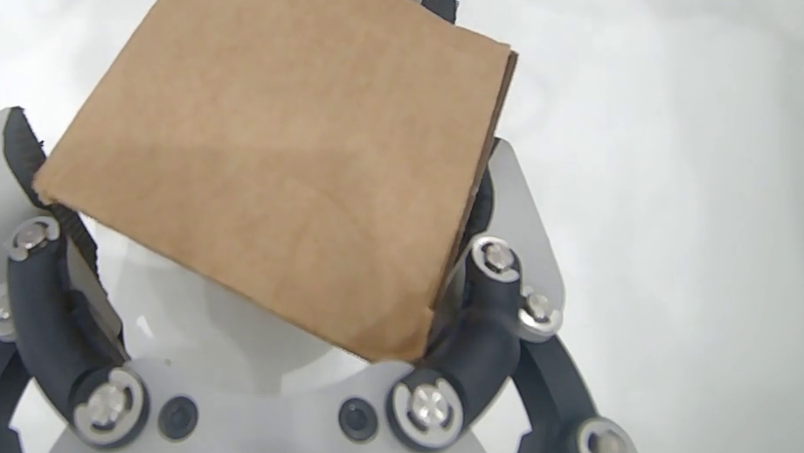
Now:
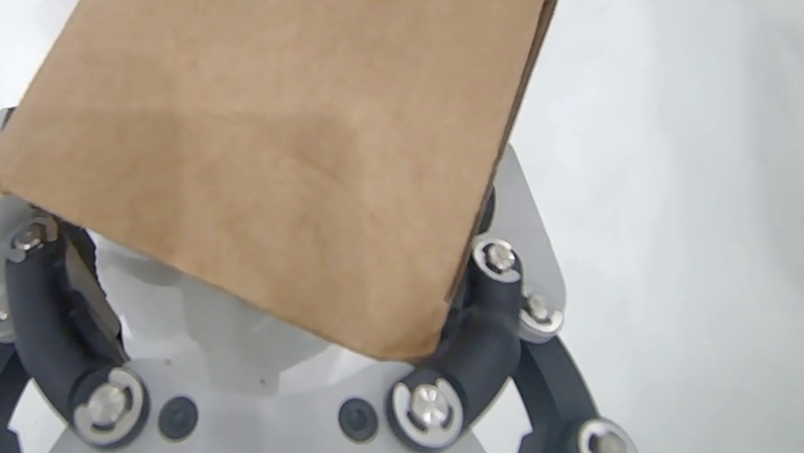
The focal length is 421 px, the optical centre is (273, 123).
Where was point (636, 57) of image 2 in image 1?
[652, 98]
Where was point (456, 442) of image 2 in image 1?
on the gripper
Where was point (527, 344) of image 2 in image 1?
on the gripper
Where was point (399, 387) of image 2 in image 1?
on the gripper
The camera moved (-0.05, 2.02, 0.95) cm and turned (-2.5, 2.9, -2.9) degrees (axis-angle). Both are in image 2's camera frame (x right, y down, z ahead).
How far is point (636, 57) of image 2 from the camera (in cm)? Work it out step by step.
Match in image 1: (652, 98)
Lens distortion: too large to triangulate
Estimated depth ≈ 19.4 cm
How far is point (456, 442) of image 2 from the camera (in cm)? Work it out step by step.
Match in image 1: it moves with the camera, so can't triangulate
Estimated depth ≈ 5.4 cm
